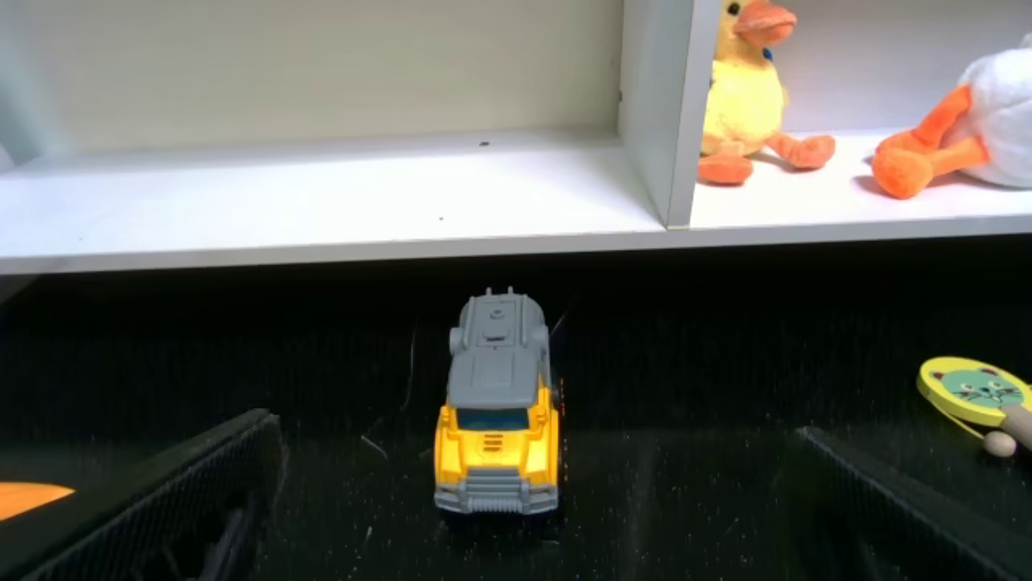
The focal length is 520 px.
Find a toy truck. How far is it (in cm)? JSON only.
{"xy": [497, 412], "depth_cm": 22.6}
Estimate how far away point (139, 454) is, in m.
0.298
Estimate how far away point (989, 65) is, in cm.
29.3
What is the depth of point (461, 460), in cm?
23.0
